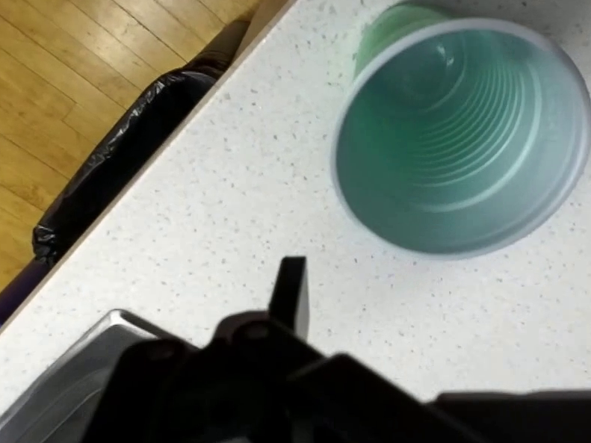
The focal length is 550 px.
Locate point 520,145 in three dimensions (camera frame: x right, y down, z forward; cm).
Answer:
(9.5, -3.2, 22.1)

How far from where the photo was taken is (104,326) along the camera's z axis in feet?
1.290

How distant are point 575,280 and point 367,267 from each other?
0.146 m

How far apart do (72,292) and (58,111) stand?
3.259ft

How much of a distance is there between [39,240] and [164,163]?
0.551 metres

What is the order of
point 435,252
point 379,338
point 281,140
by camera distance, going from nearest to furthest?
point 435,252, point 281,140, point 379,338

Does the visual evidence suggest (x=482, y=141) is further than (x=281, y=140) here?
No

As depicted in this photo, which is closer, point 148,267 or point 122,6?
point 148,267

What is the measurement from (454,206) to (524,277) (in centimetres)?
16.6

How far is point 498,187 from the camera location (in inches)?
8.79

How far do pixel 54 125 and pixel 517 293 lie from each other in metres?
1.166

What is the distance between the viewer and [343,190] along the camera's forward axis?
0.195m

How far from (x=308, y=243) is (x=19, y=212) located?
4.094 ft

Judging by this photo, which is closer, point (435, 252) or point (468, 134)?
point (435, 252)

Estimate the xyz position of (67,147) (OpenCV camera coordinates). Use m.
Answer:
(-0.514, -0.169, 1.303)

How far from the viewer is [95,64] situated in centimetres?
119.6

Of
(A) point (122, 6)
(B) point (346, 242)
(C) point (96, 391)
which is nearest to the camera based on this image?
(B) point (346, 242)

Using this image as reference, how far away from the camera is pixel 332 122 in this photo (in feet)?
1.007

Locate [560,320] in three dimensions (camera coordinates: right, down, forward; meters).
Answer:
(0.194, 0.073, 0.382)

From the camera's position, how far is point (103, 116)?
1258 mm

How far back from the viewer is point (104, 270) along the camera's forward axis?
369 millimetres

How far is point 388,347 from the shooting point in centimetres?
40.0

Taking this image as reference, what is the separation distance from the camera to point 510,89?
0.231 meters
